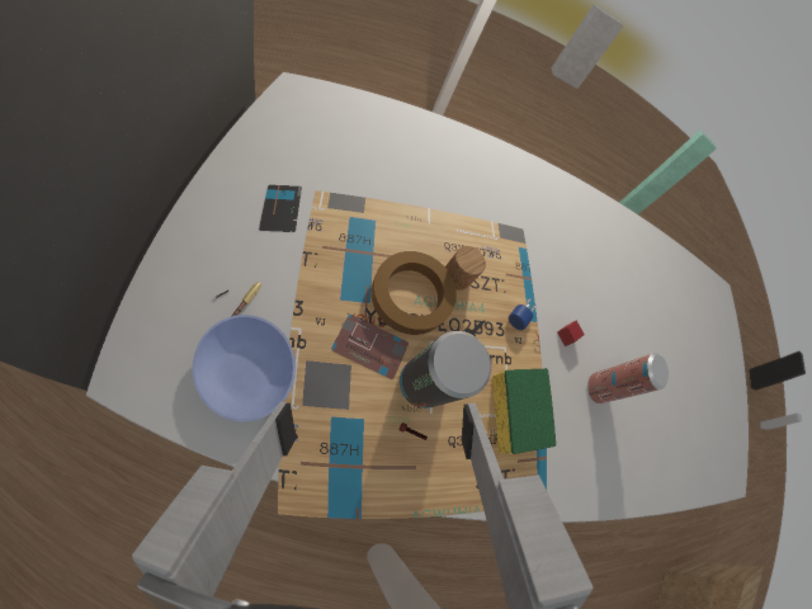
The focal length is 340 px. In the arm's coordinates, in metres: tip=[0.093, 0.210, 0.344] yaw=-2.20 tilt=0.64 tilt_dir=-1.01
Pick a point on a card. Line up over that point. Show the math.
Card: at (369, 347)
Where the gripper would land if lowered vertically: (339, 429)
Error right in the image ≈ 0.035 m
Error up in the image ≈ 0.103 m
Image right, in the arm's axes = (cos(yaw), sin(yaw)) = (cos(-2.20), sin(-2.20)) = (-0.589, -0.808)
Image up, in the arm's axes = (-sin(yaw), cos(yaw)) = (0.808, -0.589)
Move = error right · image right + error up · image up = 0.035 · (-0.589, -0.808) + 0.103 · (0.808, -0.589) = (0.063, -0.089) m
Target = tip + move = (0.093, 0.210) + (0.063, -0.089) = (0.156, 0.121) m
Distance to move = √(0.063² + (-0.089)²) = 0.109 m
Lined up to begin with (within 0.02 m)? 0.109 ≥ 0.02, so no
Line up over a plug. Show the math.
Plug: at (248, 297)
Where the gripper would land if lowered vertically: (339, 429)
Error right in the image ≈ -0.124 m
Error up in the image ≈ 0.152 m
Image right, in the arm's axes = (cos(yaw), sin(yaw)) = (cos(-2.20), sin(-2.20)) = (-0.589, -0.808)
Image up, in the arm's axes = (-sin(yaw), cos(yaw)) = (0.808, -0.589)
Move = error right · image right + error up · image up = -0.124 · (-0.589, -0.808) + 0.152 · (0.808, -0.589) = (0.196, 0.011) m
Target = tip + move = (0.093, 0.210) + (0.196, 0.011) = (0.289, 0.221) m
Distance to move = √(0.196² + 0.011²) = 0.196 m
Lined up to begin with (within 0.02 m)? 0.196 ≥ 0.02, so no
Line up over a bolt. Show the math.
Bolt: at (411, 432)
Where the gripper would land if lowered vertically: (339, 429)
Error right in the image ≈ 0.086 m
Error up in the image ≈ -0.002 m
Image right, in the arm's axes = (cos(yaw), sin(yaw)) = (cos(-2.20), sin(-2.20)) = (-0.589, -0.808)
Image up, in the arm's axes = (-sin(yaw), cos(yaw)) = (0.808, -0.589)
Move = error right · image right + error up · image up = 0.086 · (-0.589, -0.808) + (-0.002) · (0.808, -0.589) = (-0.052, -0.068) m
Target = tip + move = (0.093, 0.210) + (-0.052, -0.068) = (0.041, 0.142) m
Distance to move = √((-0.052)² + (-0.068)²) = 0.086 m
Lined up to begin with (within 0.02 m)? 0.086 ≥ 0.02, so no
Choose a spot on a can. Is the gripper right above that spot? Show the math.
Can: at (447, 371)
Where the gripper would land if lowered vertically: (339, 429)
Error right in the image ≈ 0.088 m
Error up in the image ≈ 0.053 m
Image right, in the arm's axes = (cos(yaw), sin(yaw)) = (cos(-2.20), sin(-2.20)) = (-0.589, -0.808)
Image up, in the arm's axes = (-sin(yaw), cos(yaw)) = (0.808, -0.589)
Move = error right · image right + error up · image up = 0.088 · (-0.589, -0.808) + 0.053 · (0.808, -0.589) = (-0.009, -0.102) m
Target = tip + move = (0.093, 0.210) + (-0.009, -0.102) = (0.084, 0.108) m
Distance to move = √((-0.009)² + (-0.102)²) = 0.102 m
Lined up (within 0.02 m)? 0.102 ≥ 0.02, so no
